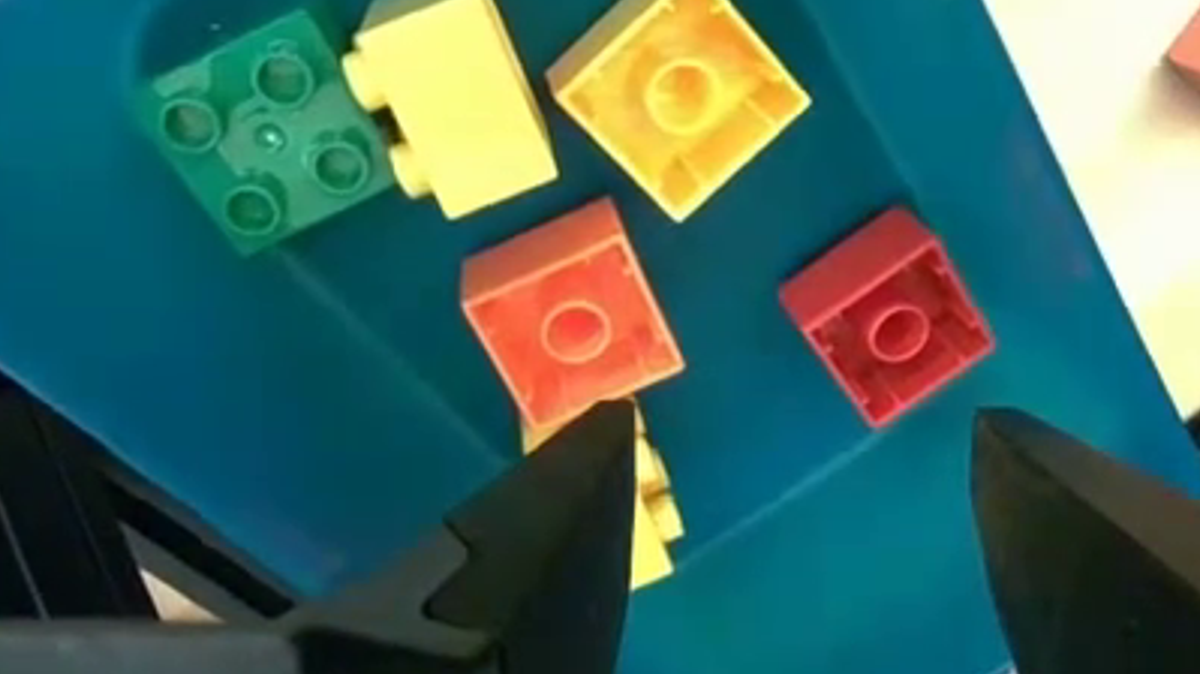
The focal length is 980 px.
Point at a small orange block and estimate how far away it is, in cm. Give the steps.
Position in the image: (672, 85)
Opposite edges: (607, 153), (745, 23)
Apparent size = sqrt((745 - 607)**2 + (153 - 23)**2) = 190 px
Physical size ~ 3.2 cm
Distance from the camera = focal length * physical size / apparent size = 980 * 3.2 / 190 = 16.5 cm
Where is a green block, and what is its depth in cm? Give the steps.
Position in the image: (257, 124)
Opposite edges: (219, 47), (308, 224)
Apparent size = sqrt((308 - 219)**2 + (224 - 47)**2) = 198 px
Physical size ~ 3.0 cm
Distance from the camera = focal length * physical size / apparent size = 980 * 3.0 / 198 = 14.8 cm
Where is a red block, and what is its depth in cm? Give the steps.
Position in the image: (879, 305)
Opposite edges: (841, 246), (941, 385)
Apparent size = sqrt((941 - 841)**2 + (385 - 246)**2) = 171 px
Physical size ~ 3.5 cm
Distance from the camera = focal length * physical size / apparent size = 980 * 3.5 / 171 = 20.1 cm
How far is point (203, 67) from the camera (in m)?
0.148
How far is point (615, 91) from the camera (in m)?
0.161
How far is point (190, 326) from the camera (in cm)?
14.9
